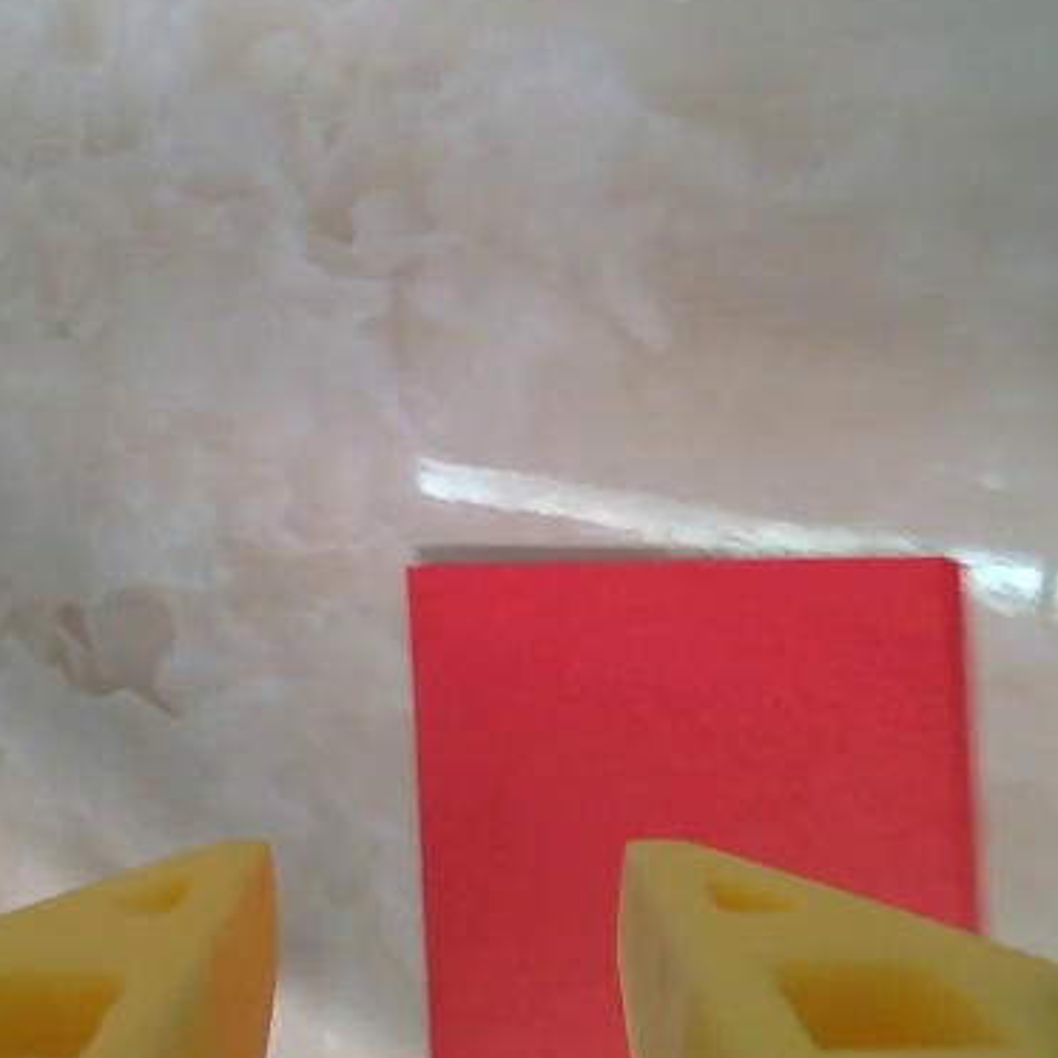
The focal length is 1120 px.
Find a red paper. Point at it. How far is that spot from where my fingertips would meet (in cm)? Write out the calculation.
Where the fingertips would meet: at (452, 892), depth ≈ 9.3 cm
Red paper: at (769, 712), depth ≈ 17.6 cm
Forward = object depth - fingertip depth = 17.6 - 9.3 = 8.3 cm
Right of the fingertips ≈ 5.1 cm
Down from the fingertips ≈ 0.3 cm
Straight-line distance = √(forward² + right² + down²) = √(8.3² + 5.1² + 0.3²) = 9.7 cm
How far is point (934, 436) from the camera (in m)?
0.164
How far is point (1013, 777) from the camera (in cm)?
15.8
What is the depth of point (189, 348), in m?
0.244
